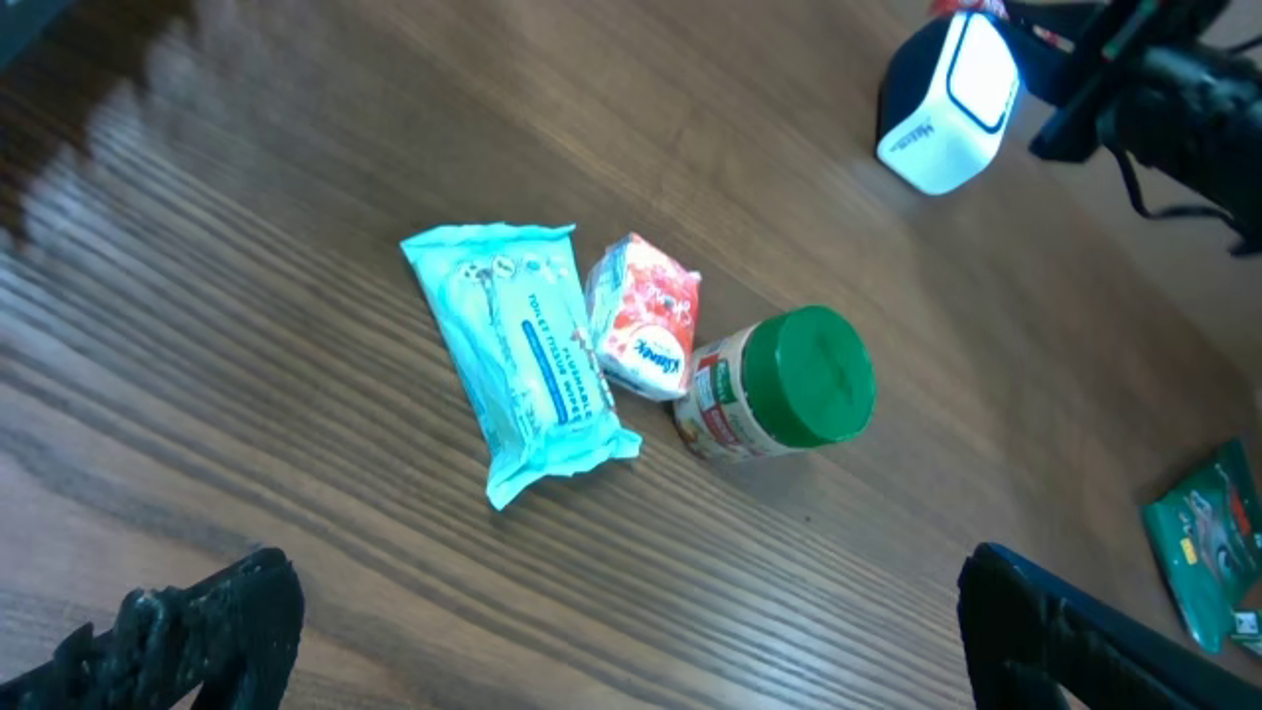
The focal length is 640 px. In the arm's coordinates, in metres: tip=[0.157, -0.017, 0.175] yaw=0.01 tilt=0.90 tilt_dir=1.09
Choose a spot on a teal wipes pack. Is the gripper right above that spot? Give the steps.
Teal wipes pack: at (497, 273)
Spot straight below the gripper: (376, 565)
Gap right in the picture ≈ 0.031 m
Gap up in the picture ≈ 0.125 m
Picture right, in the arm's axes = (cos(yaw), sin(yaw)) = (cos(0.01), sin(0.01)) = (1.000, 0.010)
Picture up, in the arm's axes = (-sin(yaw), cos(yaw)) = (-0.010, 1.000)
Move = gap right × picture right + gap up × picture up = 0.031 × (1.000, 0.010) + 0.125 × (-0.010, 1.000) = (0.030, 0.125) m
New position = tip + move = (0.157, -0.017) + (0.030, 0.125) = (0.187, 0.108) m
Distance to move = √(0.030² + 0.125²) = 0.129 m
Lined up (within 0.02 m)? 0.129 ≥ 0.02, so no
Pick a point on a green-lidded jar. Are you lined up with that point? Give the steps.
Green-lidded jar: at (781, 393)
Spot straight below the gripper: (376, 565)
Gap right in the picture ≈ 0.147 m
Gap up in the picture ≈ 0.075 m
Picture right, in the arm's axes = (cos(yaw), sin(yaw)) = (cos(0.01), sin(0.01)) = (1.000, 0.010)
Picture up, in the arm's axes = (-sin(yaw), cos(yaw)) = (-0.010, 1.000)
Move = gap right × picture right + gap up × picture up = 0.147 × (1.000, 0.010) + 0.075 × (-0.010, 1.000) = (0.146, 0.076) m
New position = tip + move = (0.157, -0.017) + (0.146, 0.076) = (0.303, 0.059) m
Distance to move = √(0.146² + 0.076²) = 0.165 m
Lined up (within 0.02 m)? 0.165 ≥ 0.02, so no
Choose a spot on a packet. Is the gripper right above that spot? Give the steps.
Packet: at (641, 288)
Spot straight below the gripper: (376, 565)
Gap right in the picture ≈ 0.103 m
Gap up in the picture ≈ 0.132 m
Picture right, in the arm's axes = (cos(yaw), sin(yaw)) = (cos(0.01), sin(0.01)) = (1.000, 0.010)
Picture up, in the arm's axes = (-sin(yaw), cos(yaw)) = (-0.010, 1.000)
Move = gap right × picture right + gap up × picture up = 0.103 × (1.000, 0.010) + 0.132 × (-0.010, 1.000) = (0.102, 0.133) m
New position = tip + move = (0.157, -0.017) + (0.102, 0.133) = (0.259, 0.116) m
Distance to move = √(0.102² + 0.133²) = 0.168 m
Lined up (within 0.02 m)? 0.168 ≥ 0.02, so no
